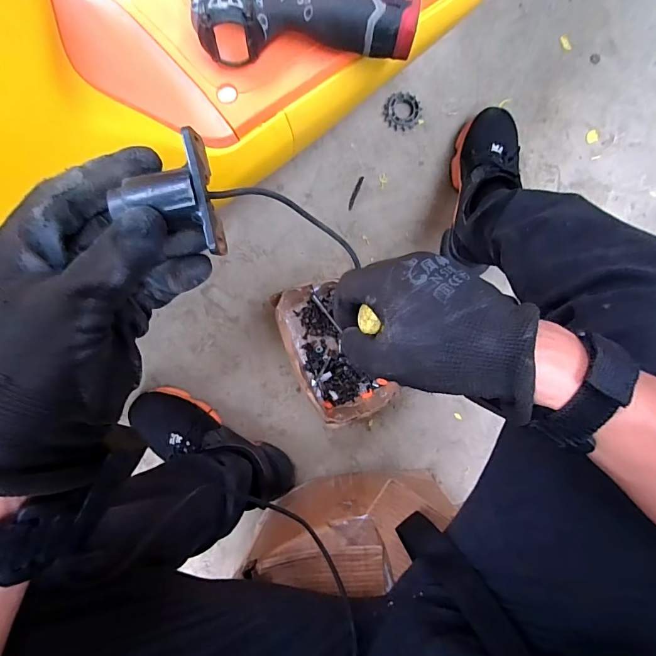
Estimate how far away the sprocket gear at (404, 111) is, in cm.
67.7
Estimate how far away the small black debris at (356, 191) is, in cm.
67.6
